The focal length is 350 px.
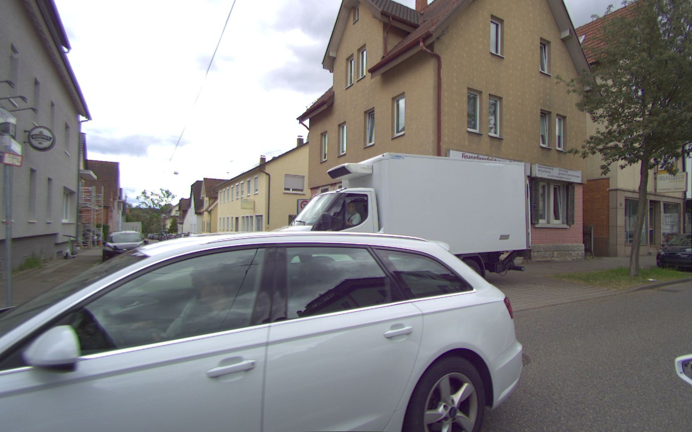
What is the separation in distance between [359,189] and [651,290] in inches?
302

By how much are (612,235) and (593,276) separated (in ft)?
33.5

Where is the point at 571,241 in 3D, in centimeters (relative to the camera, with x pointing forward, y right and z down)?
(1604, 1007, 101)

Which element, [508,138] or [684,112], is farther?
[508,138]

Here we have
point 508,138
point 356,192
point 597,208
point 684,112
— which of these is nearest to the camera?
point 356,192

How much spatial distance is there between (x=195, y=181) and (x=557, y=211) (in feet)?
201

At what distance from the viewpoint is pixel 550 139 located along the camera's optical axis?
49.8 ft

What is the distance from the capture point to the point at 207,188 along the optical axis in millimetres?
50588

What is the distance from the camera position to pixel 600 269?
12.1 metres

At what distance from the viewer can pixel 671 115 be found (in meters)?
10.1

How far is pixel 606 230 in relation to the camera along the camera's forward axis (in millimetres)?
18265

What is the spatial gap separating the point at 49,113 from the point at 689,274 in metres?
25.1

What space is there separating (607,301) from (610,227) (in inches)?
520

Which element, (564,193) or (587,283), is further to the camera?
(564,193)

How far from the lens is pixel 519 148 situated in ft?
46.2

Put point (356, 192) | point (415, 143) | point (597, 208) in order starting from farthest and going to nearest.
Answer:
point (597, 208), point (415, 143), point (356, 192)

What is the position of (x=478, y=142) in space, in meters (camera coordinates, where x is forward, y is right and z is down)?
(12.91, 4.71, -2.66)

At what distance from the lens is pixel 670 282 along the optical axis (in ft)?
32.4

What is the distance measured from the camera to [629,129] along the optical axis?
10.0 metres

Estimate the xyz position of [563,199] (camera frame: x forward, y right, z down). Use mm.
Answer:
(15823, 9573, -802)

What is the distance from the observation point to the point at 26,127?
38.5 feet

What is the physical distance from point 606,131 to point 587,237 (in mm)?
7030

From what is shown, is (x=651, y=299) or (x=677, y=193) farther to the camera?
(x=677, y=193)
